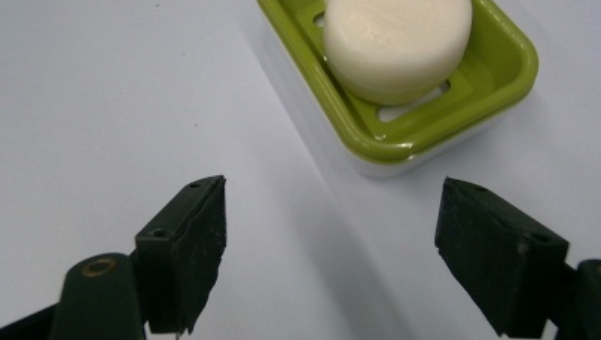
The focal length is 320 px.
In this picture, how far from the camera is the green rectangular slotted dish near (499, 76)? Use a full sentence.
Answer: From the lens, the green rectangular slotted dish near (499, 76) is about 15.4 cm away.
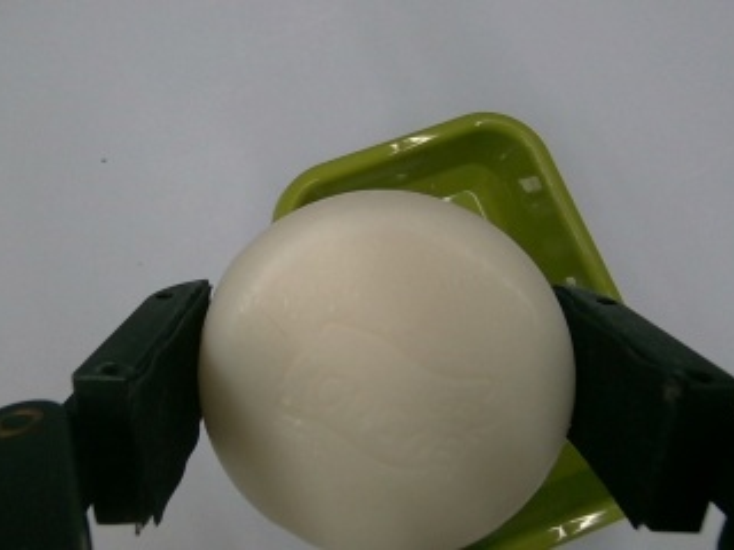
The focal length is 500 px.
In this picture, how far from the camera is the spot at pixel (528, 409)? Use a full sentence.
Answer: From the lens, the spot at pixel (528, 409) is about 7.0 cm away.
